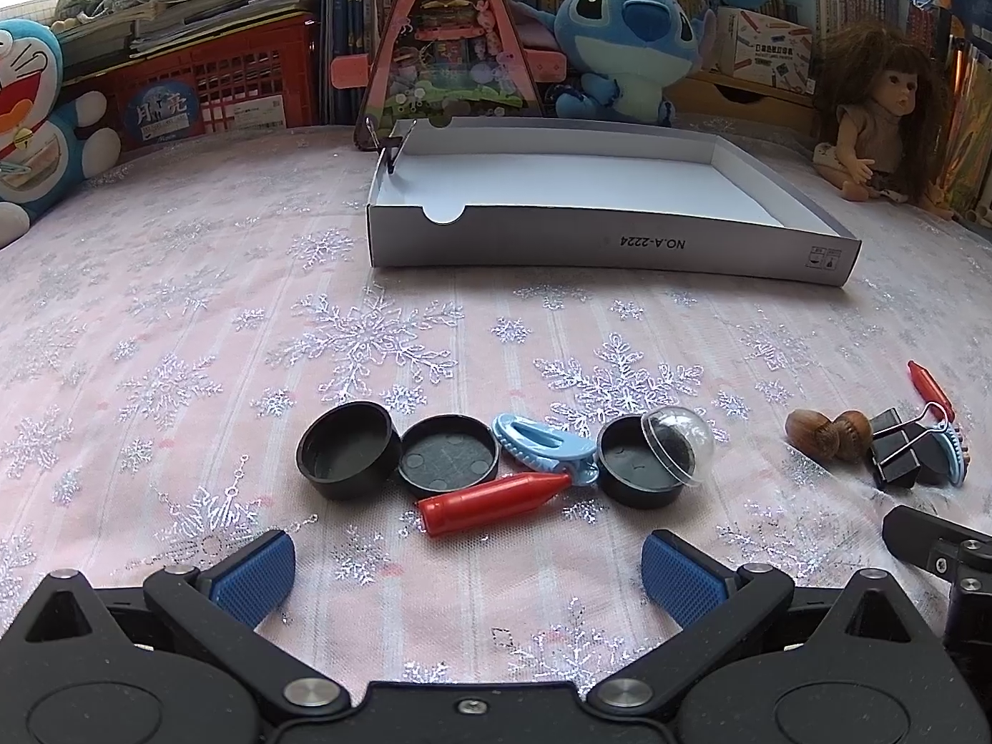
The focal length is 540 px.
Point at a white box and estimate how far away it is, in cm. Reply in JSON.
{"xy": [611, 245], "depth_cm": 26.4}
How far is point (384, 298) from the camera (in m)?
0.253
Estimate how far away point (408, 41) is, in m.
0.409
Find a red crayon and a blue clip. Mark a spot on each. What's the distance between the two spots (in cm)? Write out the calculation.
Red crayon: at (493, 507), depth ≈ 15.5 cm
Blue clip: at (543, 445), depth ≈ 17.3 cm
Gap in the image plane ≈ 2.4 cm
Depth gap = 17.3 − 15.5 = 1.8 cm
Total distance = √(gap in the image plane² + depth gap²) = √(2.4² + 1.8²) = 3.0 cm
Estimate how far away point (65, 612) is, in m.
0.072
